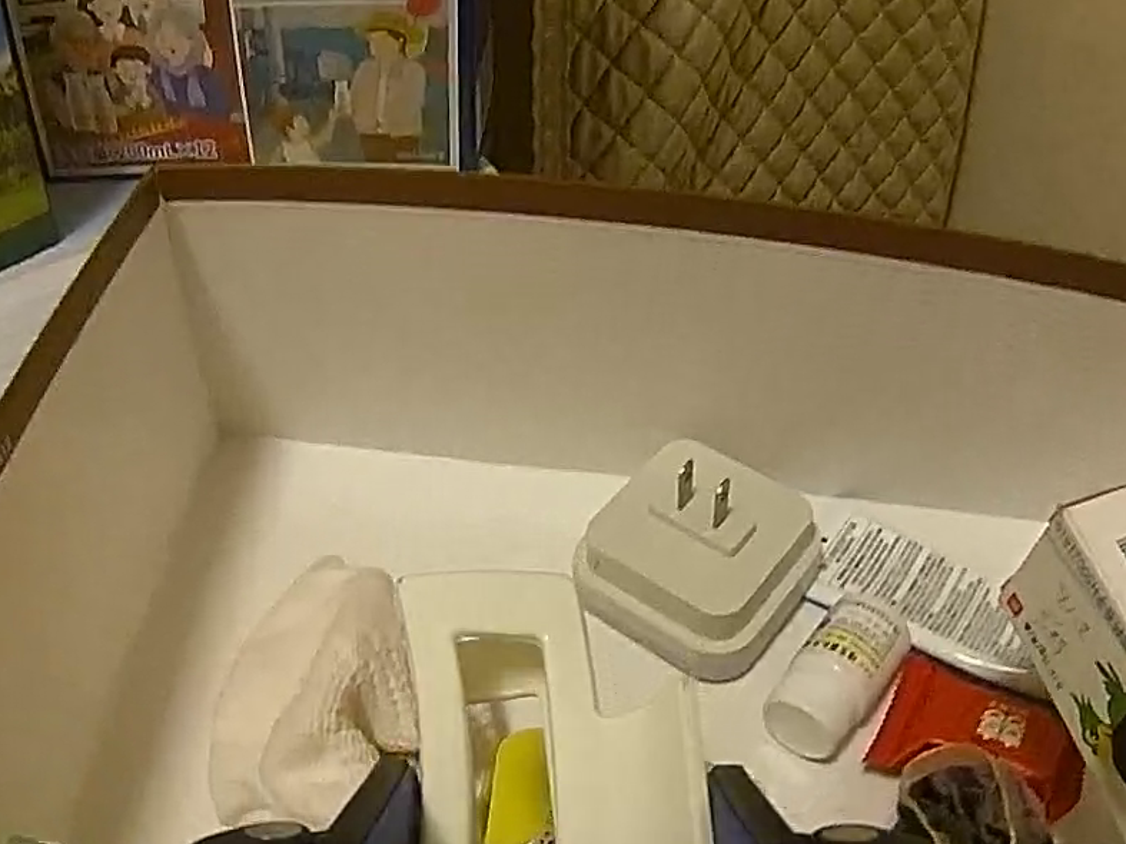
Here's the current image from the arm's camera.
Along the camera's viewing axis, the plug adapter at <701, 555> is 31.5 cm out.
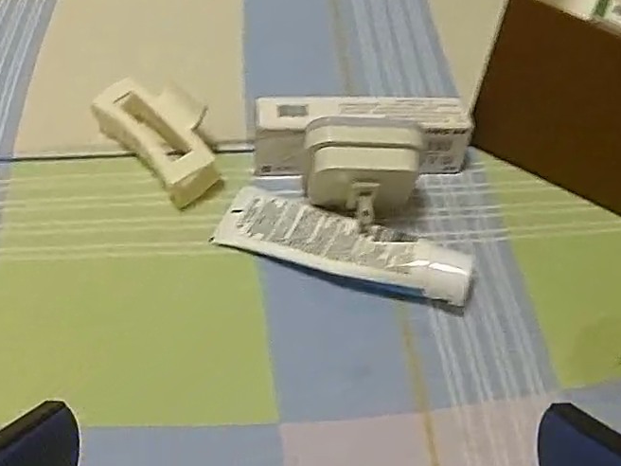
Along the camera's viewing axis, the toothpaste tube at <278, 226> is 38.8 cm out.
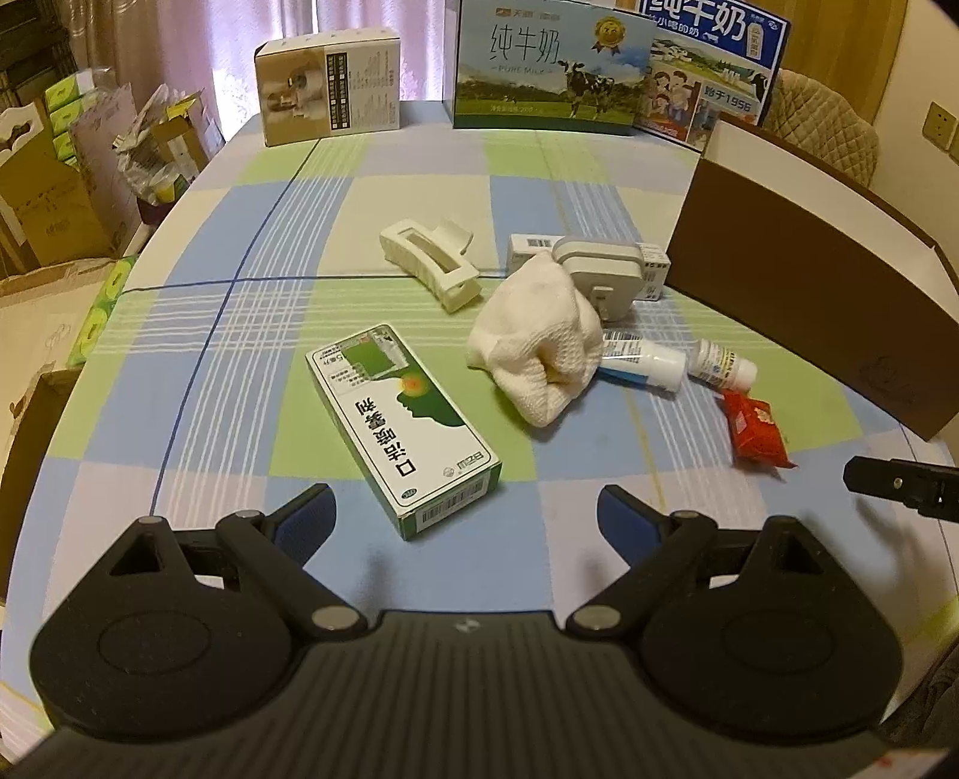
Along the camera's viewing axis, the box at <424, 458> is 20.6 cm out.
